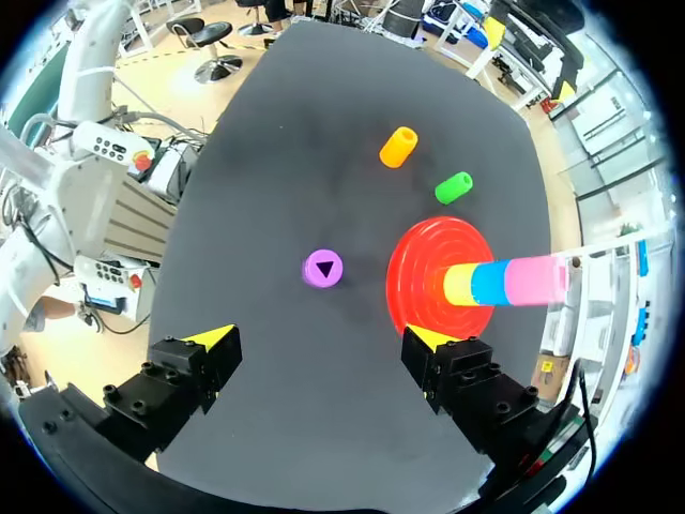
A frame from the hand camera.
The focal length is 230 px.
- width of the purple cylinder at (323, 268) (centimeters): 3.4
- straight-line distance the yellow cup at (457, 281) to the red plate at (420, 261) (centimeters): 4.7
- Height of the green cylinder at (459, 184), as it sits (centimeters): 5.3
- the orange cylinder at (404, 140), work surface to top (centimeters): 5.3
